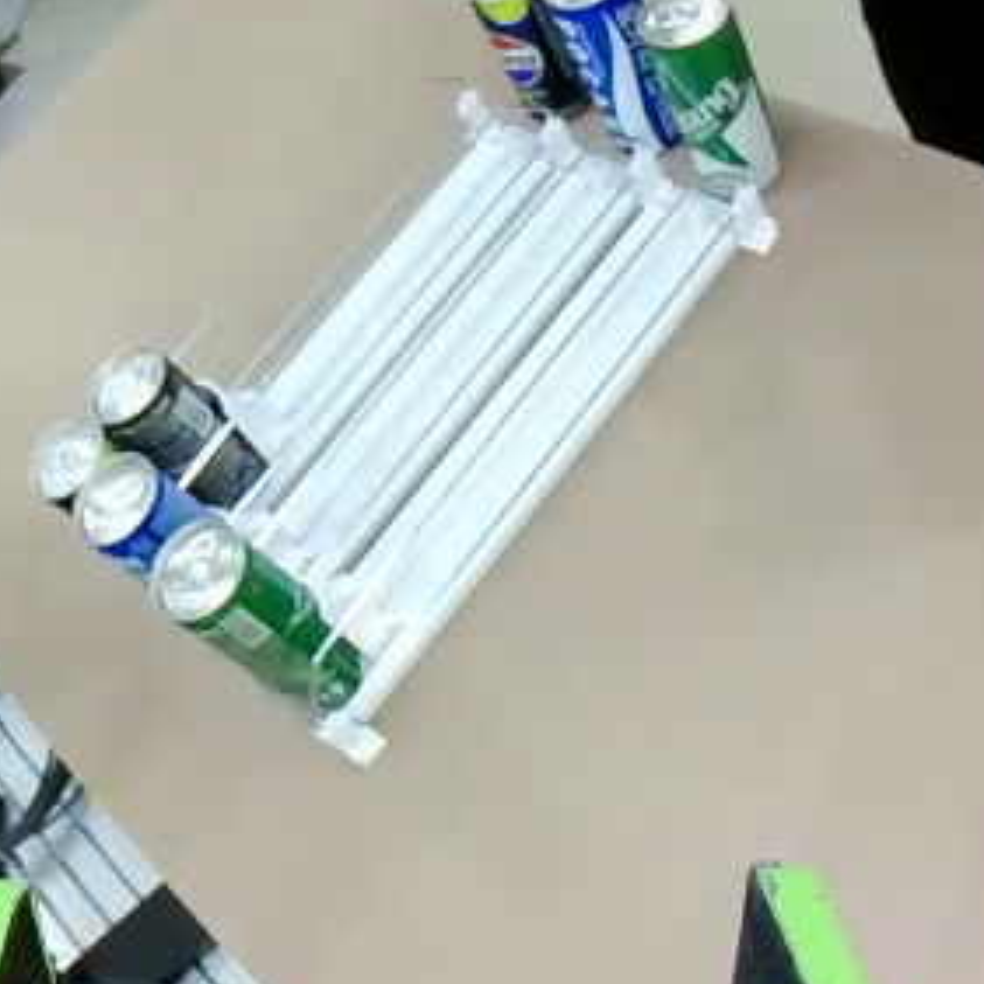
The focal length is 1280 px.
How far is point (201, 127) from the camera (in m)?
0.994
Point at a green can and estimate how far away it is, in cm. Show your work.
Pixel: (215, 583)
Edge pixels: (228, 657), (293, 579)
Span in the image = √((293 - 228)² + (657 - 579)²) = 102 px
Actual span ≈ 4.8 cm
Depth = focal length · actual span / span in the image = 1280 · 4.8 / 102 = 60.2 cm
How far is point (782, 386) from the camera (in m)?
0.656
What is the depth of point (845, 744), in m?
0.556
